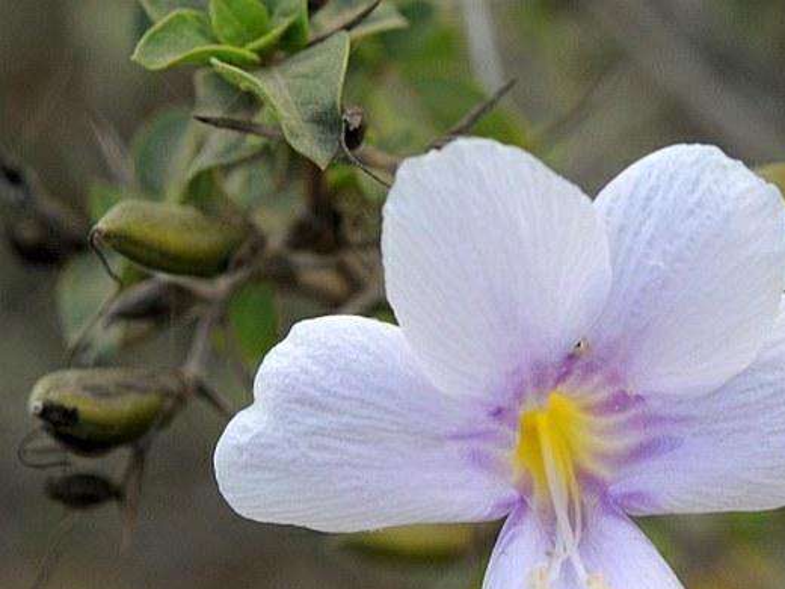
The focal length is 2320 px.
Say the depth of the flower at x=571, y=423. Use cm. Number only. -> 19.6
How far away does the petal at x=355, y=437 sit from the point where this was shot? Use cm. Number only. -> 18.3
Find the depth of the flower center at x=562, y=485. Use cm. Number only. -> 19.3
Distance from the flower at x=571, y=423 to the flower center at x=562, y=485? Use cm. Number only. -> 0.6
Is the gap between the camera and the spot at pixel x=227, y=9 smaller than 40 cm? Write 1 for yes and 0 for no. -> 1
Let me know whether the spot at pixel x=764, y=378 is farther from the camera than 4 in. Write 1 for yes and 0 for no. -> 1
